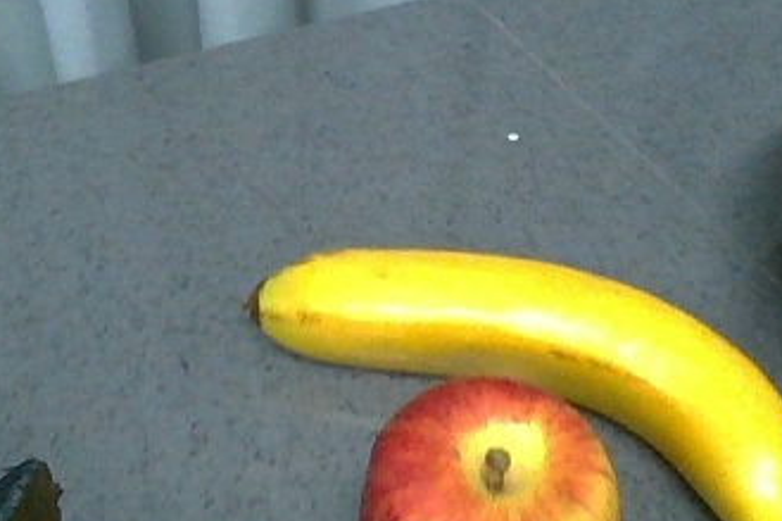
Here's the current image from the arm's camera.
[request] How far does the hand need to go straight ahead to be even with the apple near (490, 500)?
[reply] Approximately 3.6in.
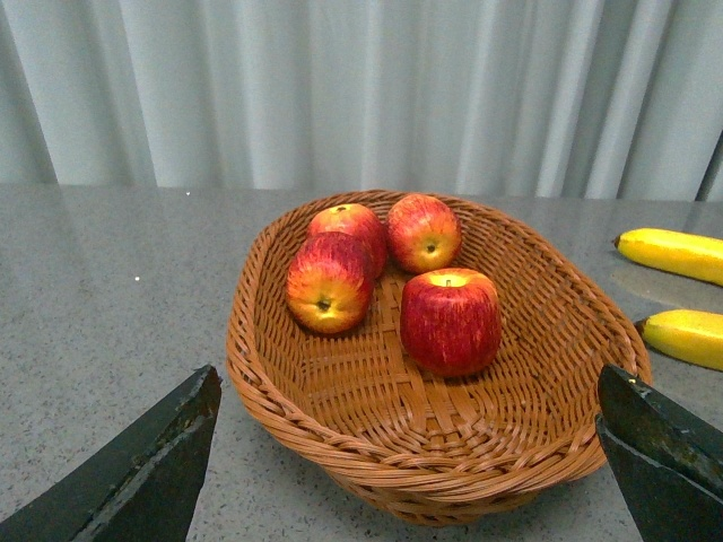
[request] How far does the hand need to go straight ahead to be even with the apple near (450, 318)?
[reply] Approximately 5.6in.
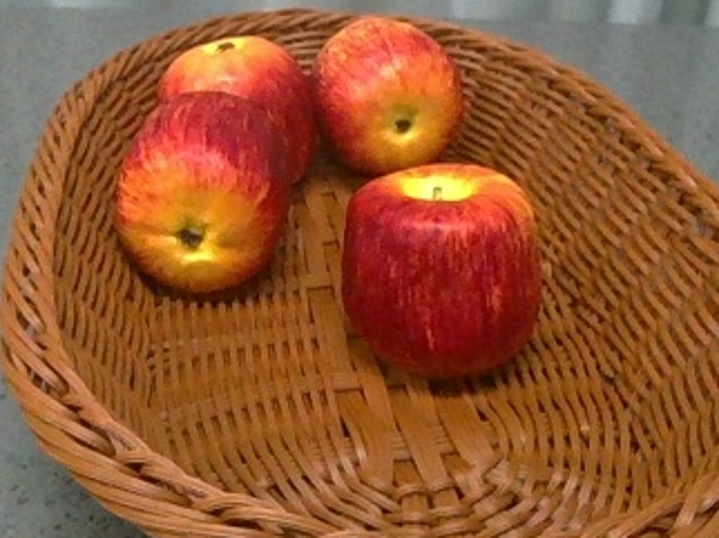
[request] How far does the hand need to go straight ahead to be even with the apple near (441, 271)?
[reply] Approximately 5.6in.
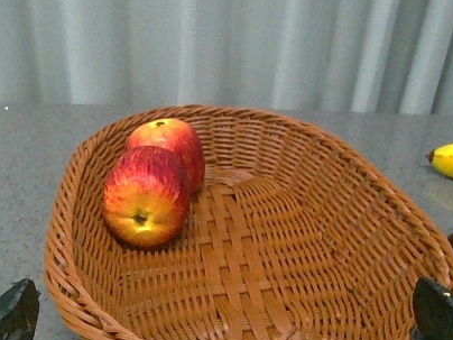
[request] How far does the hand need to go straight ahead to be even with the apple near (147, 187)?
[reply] Approximately 7.6in.
